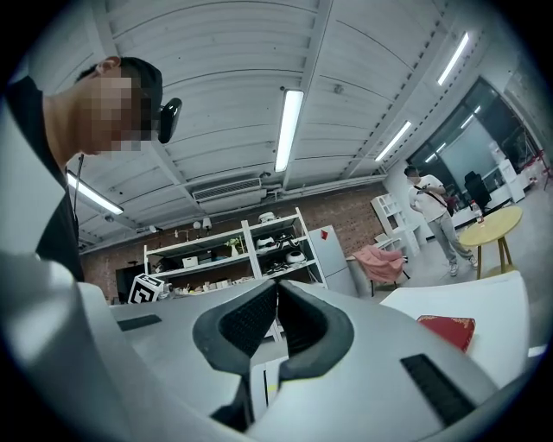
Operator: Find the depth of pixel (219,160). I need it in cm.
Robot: 197
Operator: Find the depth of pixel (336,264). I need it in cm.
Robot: 215
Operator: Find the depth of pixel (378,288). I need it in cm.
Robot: 194
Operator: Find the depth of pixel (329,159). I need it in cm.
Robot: 278
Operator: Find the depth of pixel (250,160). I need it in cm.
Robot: 220
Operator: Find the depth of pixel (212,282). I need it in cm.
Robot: 227
